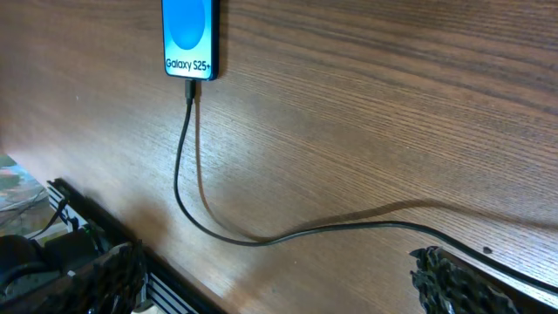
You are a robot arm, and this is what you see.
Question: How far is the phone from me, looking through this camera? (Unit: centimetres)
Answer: 26.7 cm

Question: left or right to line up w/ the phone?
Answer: left

